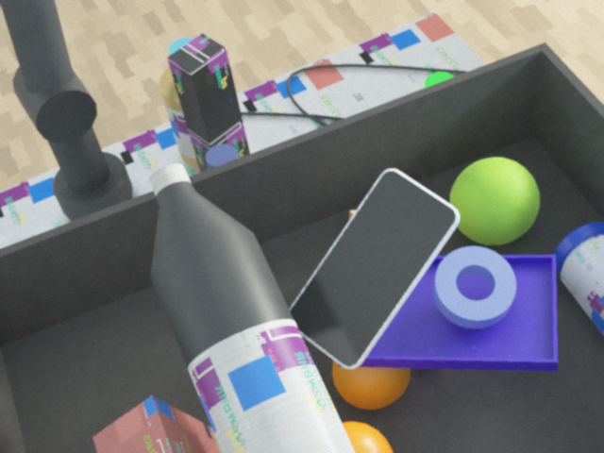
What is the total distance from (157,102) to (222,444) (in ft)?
5.51

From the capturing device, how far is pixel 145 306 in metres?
0.94

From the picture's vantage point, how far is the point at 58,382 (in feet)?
2.92

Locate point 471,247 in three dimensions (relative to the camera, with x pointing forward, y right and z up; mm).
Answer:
(799, 141, -18)

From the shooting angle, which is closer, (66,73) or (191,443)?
(191,443)

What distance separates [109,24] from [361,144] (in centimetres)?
172.9

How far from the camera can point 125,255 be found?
90.2 centimetres

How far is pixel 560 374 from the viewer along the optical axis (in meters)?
0.84

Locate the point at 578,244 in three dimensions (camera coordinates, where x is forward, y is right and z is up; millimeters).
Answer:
(851, 244, -16)

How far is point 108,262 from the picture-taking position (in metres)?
0.90

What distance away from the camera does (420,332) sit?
0.80m

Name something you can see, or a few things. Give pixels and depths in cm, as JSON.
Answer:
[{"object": "phone", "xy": [373, 267], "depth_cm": 77.5}]

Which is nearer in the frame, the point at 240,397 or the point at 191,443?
the point at 240,397

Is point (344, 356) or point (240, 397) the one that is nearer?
point (240, 397)

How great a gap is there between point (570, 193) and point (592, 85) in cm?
128.3

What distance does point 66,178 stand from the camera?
0.99 m

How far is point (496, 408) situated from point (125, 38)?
1851mm

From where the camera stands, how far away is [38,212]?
103.3 cm
